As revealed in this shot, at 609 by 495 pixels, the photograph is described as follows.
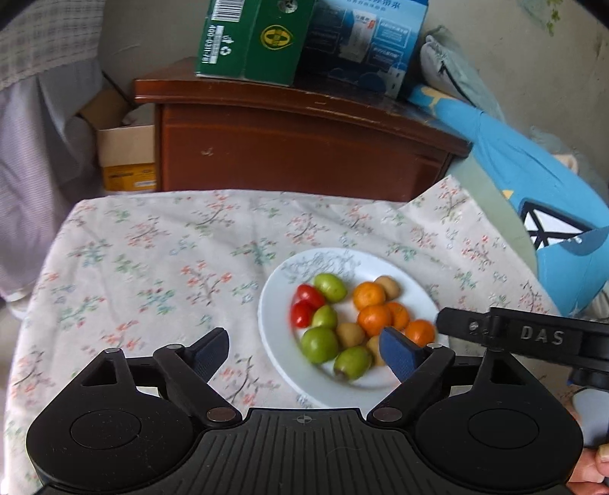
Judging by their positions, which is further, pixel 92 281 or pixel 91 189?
pixel 91 189

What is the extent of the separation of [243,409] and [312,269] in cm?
16.7

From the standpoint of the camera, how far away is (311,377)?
0.726 feet

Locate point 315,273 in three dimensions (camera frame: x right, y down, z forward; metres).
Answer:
(0.011, 0.011, 0.312)

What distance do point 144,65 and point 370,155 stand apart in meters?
0.613

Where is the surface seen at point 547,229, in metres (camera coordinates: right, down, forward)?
(0.311, -0.044, 0.263)

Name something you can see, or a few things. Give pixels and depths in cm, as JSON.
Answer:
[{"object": "floral tablecloth", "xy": [152, 274], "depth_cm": 26.7}, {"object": "white plate", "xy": [418, 293], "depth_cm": 32.3}, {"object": "cardboard box", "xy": [126, 156], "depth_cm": 40.5}, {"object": "green carton", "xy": [251, 41], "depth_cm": 23.5}, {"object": "blue cushion", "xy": [533, 198], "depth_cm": 28.2}, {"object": "dark wooden cabinet", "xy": [297, 149], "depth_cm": 35.7}]

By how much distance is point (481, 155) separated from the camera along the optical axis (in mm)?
366

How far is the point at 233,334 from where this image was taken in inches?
9.66

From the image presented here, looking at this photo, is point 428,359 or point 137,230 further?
point 137,230

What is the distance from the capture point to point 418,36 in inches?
15.40

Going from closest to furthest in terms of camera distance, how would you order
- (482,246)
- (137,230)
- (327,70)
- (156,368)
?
1. (156,368)
2. (137,230)
3. (482,246)
4. (327,70)

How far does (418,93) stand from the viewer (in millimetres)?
499

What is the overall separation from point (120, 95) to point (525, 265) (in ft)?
2.922

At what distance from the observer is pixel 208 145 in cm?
32.4

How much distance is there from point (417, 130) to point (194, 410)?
0.411 m

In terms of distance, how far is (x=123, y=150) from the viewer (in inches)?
15.59

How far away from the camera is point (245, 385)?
0.701 ft
